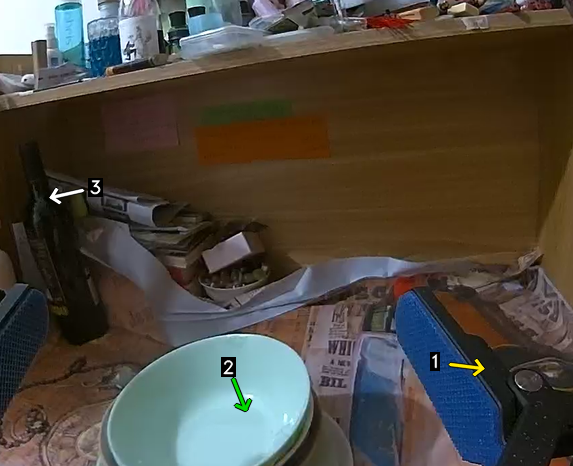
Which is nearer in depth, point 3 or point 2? point 2
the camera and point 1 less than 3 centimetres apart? No.
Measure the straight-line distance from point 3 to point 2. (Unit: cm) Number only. 38.1
